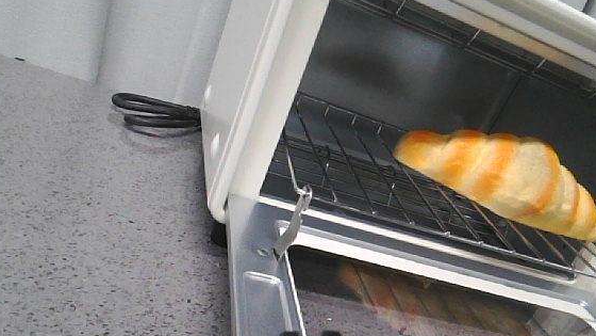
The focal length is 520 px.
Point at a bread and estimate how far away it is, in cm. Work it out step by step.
Position in the image: (514, 175)
Endpoints: (402, 138), (594, 203)
Span in the image = √((594 - 402)² + (203 - 138)²) = 203 px
True span ≈ 13.8 cm
Distance from the camera = focal length × true span / span in the image = 520 × 13.8 / 203 = 35.3 cm
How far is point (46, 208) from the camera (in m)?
0.305
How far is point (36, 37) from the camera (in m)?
0.509
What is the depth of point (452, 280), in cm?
32.6
